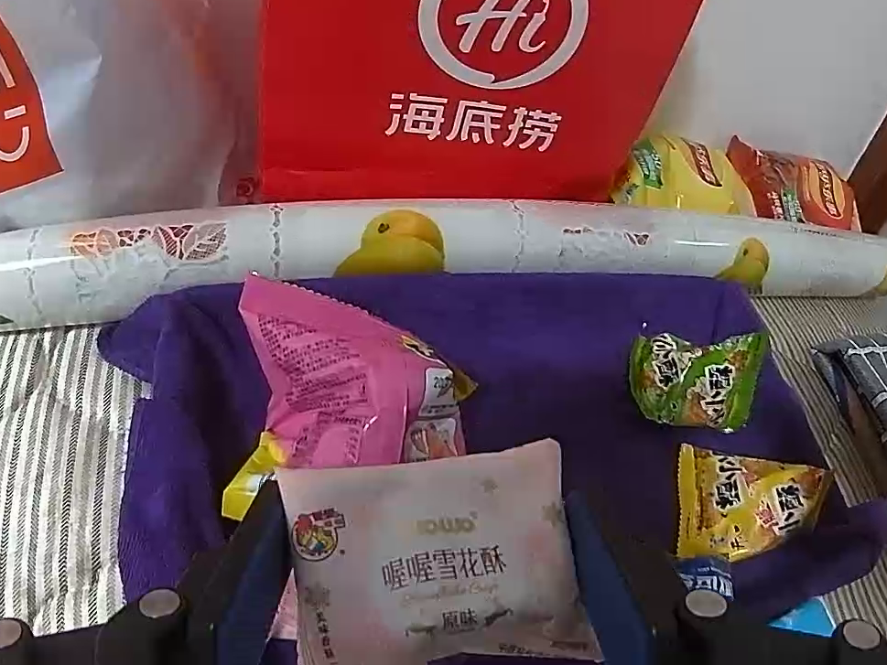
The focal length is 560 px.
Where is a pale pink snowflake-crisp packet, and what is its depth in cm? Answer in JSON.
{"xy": [440, 566], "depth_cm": 9.9}
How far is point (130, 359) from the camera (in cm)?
24.1
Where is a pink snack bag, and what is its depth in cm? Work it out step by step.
Location: (348, 382)
Edges: (264, 376), (439, 357)
Span in pixels = √((439 − 264)² + (376 − 357)²) = 176 px
True span ≈ 6.9 cm
Distance from the camera = focal length × true span / span in pixels = 560 × 6.9 / 176 = 22.0 cm
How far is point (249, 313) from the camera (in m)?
0.216
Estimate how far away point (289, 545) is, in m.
0.102
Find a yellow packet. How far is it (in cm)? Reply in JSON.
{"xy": [747, 501], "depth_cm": 23.4}
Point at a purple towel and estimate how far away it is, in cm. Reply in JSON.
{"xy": [532, 338], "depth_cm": 30.3}
